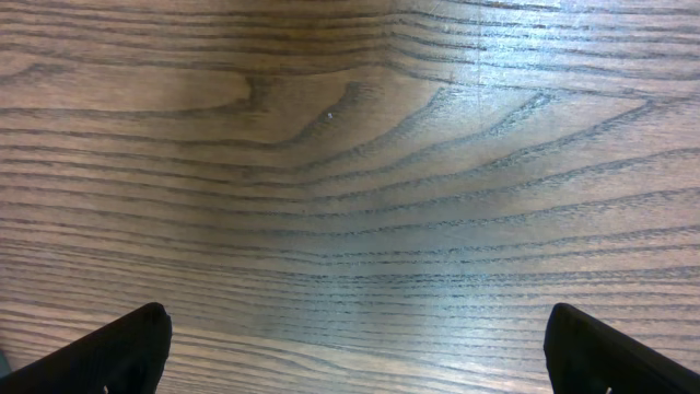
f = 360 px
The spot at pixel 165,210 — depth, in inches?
Around 6.0 in

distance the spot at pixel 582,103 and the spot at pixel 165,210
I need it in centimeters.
Around 16.4 cm

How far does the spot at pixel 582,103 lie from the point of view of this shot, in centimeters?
Around 11.4 cm

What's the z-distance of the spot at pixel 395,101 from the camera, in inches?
Around 4.8 in

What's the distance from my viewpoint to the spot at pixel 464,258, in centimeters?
Around 14.2 cm

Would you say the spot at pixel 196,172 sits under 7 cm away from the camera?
No

